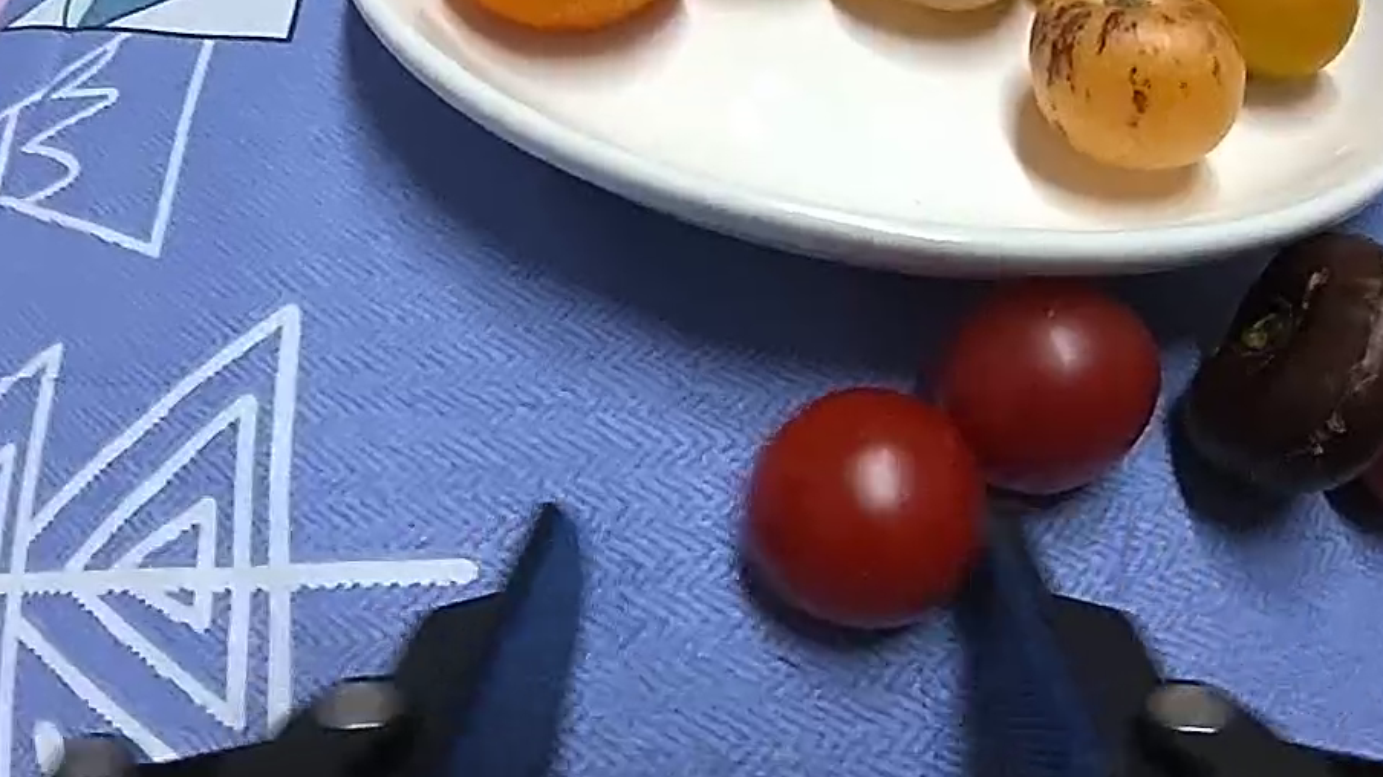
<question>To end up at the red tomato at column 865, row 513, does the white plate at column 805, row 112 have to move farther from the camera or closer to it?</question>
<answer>Closer.</answer>
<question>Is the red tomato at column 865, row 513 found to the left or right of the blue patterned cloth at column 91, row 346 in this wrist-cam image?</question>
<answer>Right.</answer>
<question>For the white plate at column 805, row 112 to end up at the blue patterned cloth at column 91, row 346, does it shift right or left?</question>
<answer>Left.</answer>
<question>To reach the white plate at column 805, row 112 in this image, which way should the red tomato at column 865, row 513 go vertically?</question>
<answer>Up.</answer>
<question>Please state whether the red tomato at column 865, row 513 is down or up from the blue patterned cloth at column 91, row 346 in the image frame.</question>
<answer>Down.</answer>
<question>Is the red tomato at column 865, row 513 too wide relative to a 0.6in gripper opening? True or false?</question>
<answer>True.</answer>
